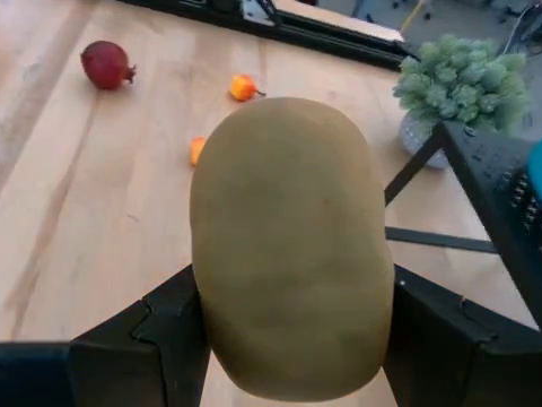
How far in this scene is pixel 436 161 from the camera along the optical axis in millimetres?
479

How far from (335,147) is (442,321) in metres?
0.039

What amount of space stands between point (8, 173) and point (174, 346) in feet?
1.013

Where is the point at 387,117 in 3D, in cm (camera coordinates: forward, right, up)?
(54.7, 17.1, 12.7)

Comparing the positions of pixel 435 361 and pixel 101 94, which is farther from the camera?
pixel 101 94

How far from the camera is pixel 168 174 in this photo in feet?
1.135

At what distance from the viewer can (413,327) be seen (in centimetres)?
7.7

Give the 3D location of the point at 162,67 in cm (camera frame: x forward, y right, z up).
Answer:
(45.3, -13.7, 17.1)

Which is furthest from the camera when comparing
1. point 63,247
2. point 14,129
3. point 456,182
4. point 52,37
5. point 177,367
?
point 456,182

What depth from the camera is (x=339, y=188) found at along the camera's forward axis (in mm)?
75

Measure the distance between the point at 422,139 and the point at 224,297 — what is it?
434 millimetres

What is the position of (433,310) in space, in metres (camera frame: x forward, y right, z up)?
(0.071, 0.031, -0.020)

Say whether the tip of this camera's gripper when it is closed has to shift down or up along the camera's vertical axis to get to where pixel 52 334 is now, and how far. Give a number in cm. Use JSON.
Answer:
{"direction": "down", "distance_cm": 6.6}

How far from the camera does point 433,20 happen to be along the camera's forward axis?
3.524 meters

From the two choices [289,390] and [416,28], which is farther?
[416,28]

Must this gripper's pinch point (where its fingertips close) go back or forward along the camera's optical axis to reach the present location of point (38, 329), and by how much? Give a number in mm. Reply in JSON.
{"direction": "forward", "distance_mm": 120}

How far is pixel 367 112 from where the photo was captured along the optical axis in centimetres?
53.7

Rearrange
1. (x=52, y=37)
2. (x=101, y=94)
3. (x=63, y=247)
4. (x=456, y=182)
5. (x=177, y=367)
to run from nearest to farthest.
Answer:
(x=177, y=367) → (x=63, y=247) → (x=101, y=94) → (x=52, y=37) → (x=456, y=182)

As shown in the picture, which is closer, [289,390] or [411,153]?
[289,390]

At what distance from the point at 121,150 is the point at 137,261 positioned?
0.403ft

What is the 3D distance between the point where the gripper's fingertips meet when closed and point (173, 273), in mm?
197

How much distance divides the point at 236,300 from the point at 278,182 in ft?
0.086

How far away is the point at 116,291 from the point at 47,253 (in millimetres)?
59

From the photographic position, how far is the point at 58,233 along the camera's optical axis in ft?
0.898

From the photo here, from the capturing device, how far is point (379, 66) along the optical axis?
65.2cm

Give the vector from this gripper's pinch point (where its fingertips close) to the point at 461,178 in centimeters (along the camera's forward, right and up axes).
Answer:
(14.7, 12.5, 3.7)

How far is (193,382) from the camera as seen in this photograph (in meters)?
0.078
